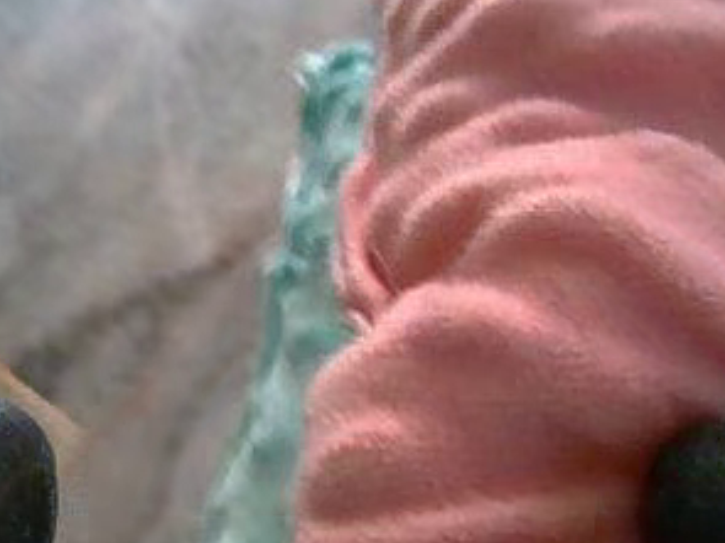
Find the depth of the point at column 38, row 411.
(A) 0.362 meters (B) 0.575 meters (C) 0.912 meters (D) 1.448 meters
B
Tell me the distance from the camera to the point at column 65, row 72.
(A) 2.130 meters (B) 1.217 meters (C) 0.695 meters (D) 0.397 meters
C
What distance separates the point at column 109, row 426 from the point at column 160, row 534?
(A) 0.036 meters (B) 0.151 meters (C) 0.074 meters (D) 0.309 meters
C
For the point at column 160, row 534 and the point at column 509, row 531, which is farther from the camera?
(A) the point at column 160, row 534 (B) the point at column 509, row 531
A
